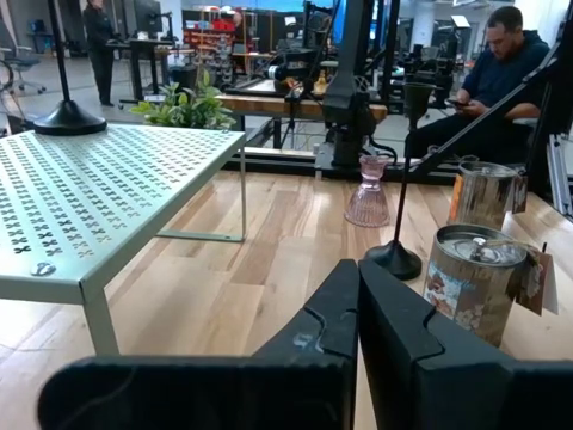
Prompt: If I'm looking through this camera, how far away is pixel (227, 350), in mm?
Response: 328 millimeters, roughly.

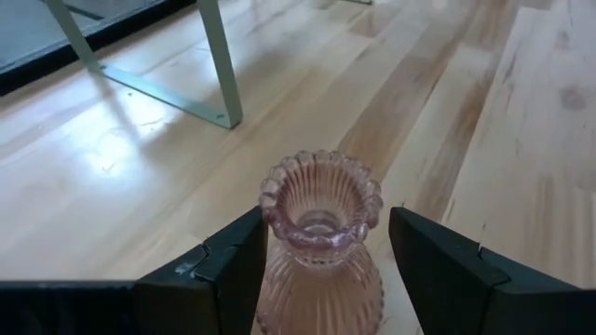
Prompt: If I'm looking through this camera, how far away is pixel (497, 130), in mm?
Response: 243 millimeters, roughly.

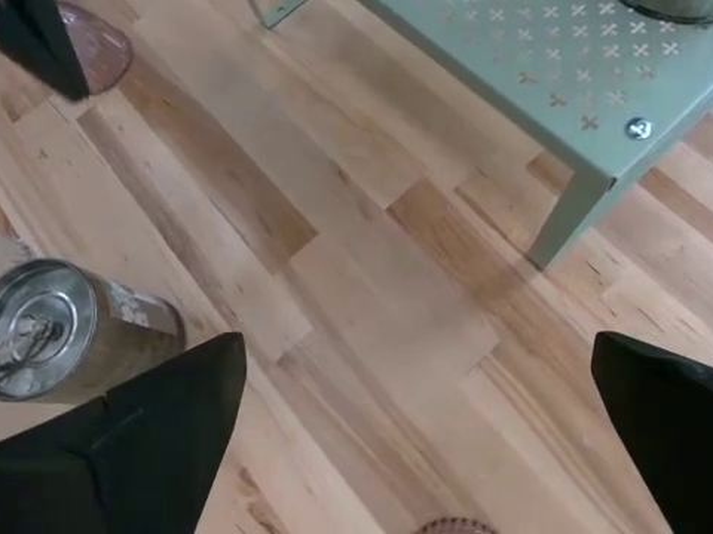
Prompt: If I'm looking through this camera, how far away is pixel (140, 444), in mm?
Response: 68 millimeters, roughly.

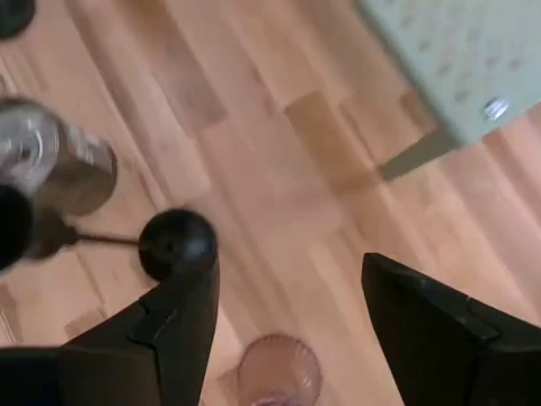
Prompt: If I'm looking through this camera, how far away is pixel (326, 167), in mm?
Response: 325 millimeters, roughly.

